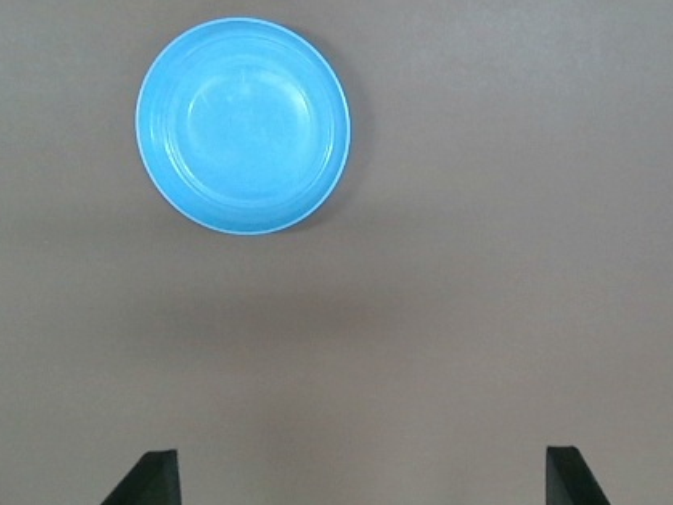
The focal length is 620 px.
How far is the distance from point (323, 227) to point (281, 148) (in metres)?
0.086

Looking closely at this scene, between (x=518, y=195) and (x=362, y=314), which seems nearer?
(x=518, y=195)

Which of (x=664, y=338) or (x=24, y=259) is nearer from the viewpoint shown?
(x=664, y=338)

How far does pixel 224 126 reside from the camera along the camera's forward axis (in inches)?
23.71

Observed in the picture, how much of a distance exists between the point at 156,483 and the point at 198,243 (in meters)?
0.508

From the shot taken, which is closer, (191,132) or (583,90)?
(583,90)

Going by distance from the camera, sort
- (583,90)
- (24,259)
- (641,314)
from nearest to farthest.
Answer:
(583,90)
(641,314)
(24,259)

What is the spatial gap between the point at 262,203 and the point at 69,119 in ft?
0.669

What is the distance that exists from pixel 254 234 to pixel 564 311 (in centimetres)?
31.4

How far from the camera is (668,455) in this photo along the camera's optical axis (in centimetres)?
62.6

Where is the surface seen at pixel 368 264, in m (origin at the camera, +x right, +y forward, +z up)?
(0.033, 0.620, -0.012)

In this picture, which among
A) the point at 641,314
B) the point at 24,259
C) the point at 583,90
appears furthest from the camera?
the point at 24,259

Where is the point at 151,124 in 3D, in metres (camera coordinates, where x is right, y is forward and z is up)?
(-0.170, 0.595, 0.119)

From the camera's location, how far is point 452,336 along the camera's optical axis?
626mm

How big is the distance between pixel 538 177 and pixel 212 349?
0.372 meters

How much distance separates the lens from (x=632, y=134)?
559 mm

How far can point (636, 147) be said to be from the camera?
1.842 feet

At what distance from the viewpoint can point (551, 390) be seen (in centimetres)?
62.6

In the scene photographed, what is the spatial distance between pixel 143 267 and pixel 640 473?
560mm

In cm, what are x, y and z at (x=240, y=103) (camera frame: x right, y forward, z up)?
(-9.0, 59.6, 14.1)

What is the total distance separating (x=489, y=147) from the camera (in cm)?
58.0

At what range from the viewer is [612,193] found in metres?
0.574

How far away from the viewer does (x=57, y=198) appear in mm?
645
